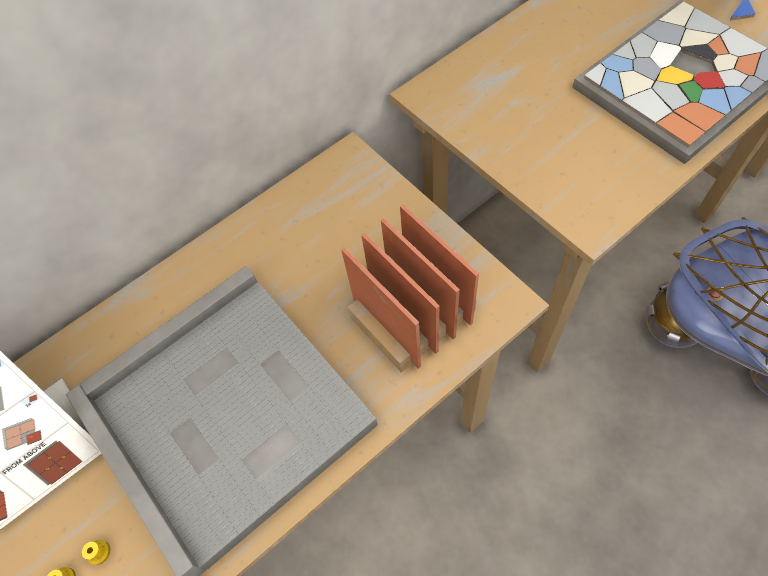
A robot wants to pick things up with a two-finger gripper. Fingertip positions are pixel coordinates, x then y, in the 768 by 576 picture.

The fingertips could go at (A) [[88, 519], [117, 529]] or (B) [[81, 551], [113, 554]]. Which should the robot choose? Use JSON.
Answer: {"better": "B", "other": "misses"}

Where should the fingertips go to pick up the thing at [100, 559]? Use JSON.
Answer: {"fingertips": [[93, 568], [104, 537]]}

